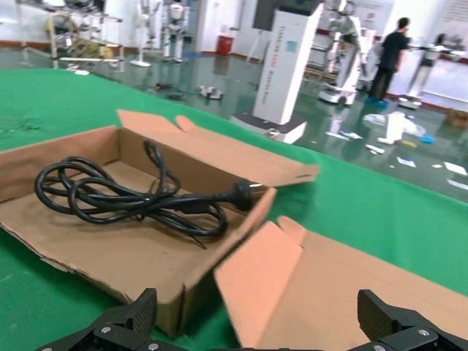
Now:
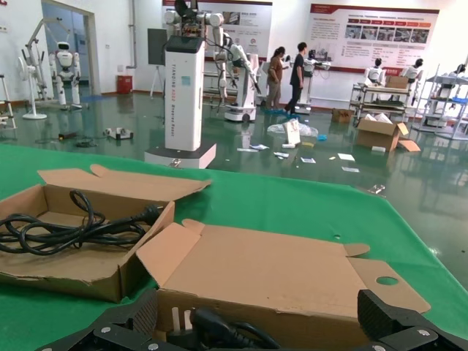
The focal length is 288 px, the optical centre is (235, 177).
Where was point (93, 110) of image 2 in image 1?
[191, 66]
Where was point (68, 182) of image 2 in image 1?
[148, 130]
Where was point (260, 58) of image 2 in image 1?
[374, 37]
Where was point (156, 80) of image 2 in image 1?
[256, 46]
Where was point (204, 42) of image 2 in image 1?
[322, 4]
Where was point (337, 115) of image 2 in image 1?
[452, 117]
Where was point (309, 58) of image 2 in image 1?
[436, 43]
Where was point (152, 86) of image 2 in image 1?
[250, 52]
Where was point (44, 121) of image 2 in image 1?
[147, 69]
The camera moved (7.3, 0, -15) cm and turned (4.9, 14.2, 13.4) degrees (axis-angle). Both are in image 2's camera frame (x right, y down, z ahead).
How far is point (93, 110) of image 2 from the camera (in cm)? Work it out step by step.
Same point in image 1: (191, 66)
Lens distortion: small
Corrected for the turn = (191, 66) rotated by (-4.9, -14.2, -13.4) degrees = (93, 108)
Shift in y = 108 - 110 = -2 px, too small to triangulate
Estimated depth ≈ 561.5 cm
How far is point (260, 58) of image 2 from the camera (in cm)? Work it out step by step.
Same point in image 1: (374, 37)
Lens distortion: small
Corrected for the turn = (374, 37) rotated by (-4.9, -14.2, -13.4) degrees = (262, 57)
Shift in x = 262 - 260 = 2 px, too small to triangulate
Estimated depth ≈ 661.2 cm
